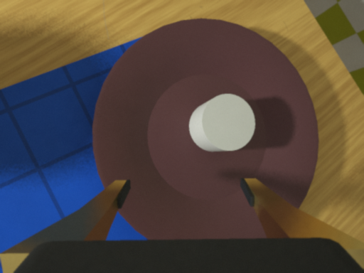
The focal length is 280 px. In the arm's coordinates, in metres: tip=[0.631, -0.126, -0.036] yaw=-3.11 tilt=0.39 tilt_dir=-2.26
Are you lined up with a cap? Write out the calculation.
Cap: at (222, 123)
Spot straight below the gripper: (168, 177)
Offset right in the image ≈ 0.031 m
Offset up in the image ≈ 0.035 m
Image right, in the arm's axes = (cos(yaw), sin(yaw)) = (cos(-3.11), sin(-3.11)) = (-1.000, -0.032)
Image up, in the arm's axes = (-sin(yaw), cos(yaw)) = (0.032, -1.000)
Move = offset right × image right + offset up × image up = 0.031 × (-1.000, -0.032) + 0.035 × (0.032, -1.000) = (-0.030, -0.036) m
Target = tip + move = (0.631, -0.126) + (-0.030, -0.036) = (0.601, -0.162) m
Length of the move = √((-0.030)² + (-0.036)²) = 0.047 m
Lined up (within 0.02 m)? 0.047 ≥ 0.02, so no
